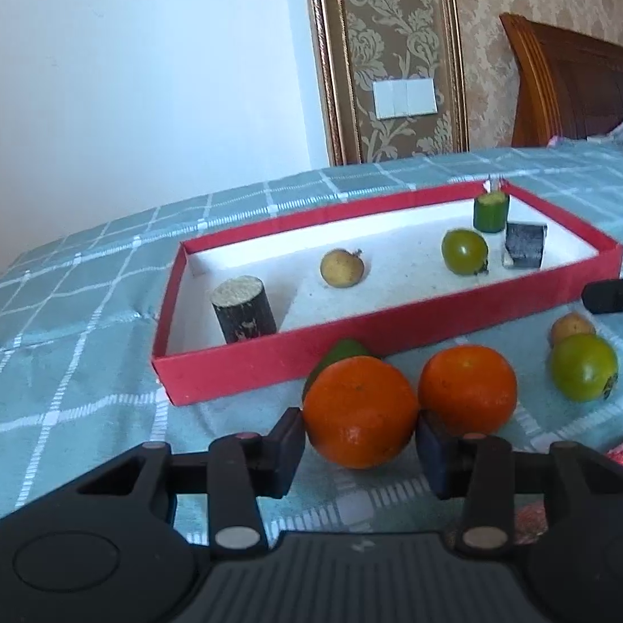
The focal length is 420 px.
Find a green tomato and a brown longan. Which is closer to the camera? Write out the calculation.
Green tomato: pixel (583, 366), depth ~ 17.9 cm
Brown longan: pixel (340, 267), depth ~ 29.6 cm
Compare the depths: 17.9 < 29.6
Closer: green tomato
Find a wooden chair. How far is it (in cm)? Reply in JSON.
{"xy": [571, 97], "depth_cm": 109.4}
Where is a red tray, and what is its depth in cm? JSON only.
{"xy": [282, 361], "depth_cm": 21.8}
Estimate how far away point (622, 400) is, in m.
0.183
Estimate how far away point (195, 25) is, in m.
0.672
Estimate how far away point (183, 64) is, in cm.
70.1
